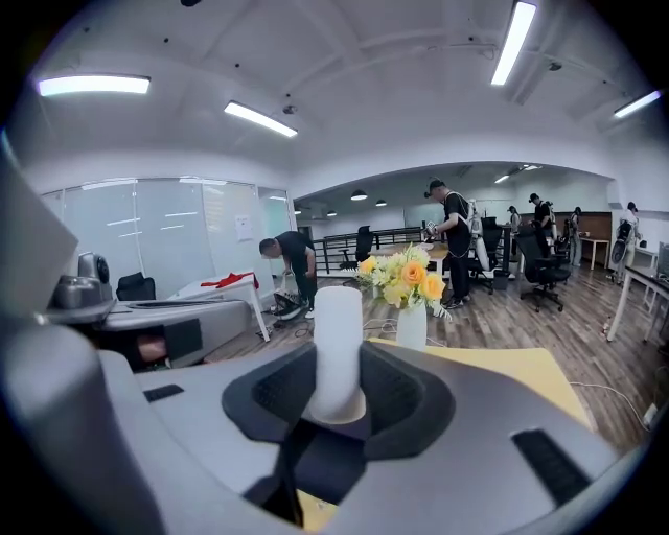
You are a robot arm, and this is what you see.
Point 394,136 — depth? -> 96.6 inches.
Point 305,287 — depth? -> 82.3 inches.
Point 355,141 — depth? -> 110.6 inches.
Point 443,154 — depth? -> 85.2 inches.
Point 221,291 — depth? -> 52.3 inches.
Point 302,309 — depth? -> 91.8 inches.
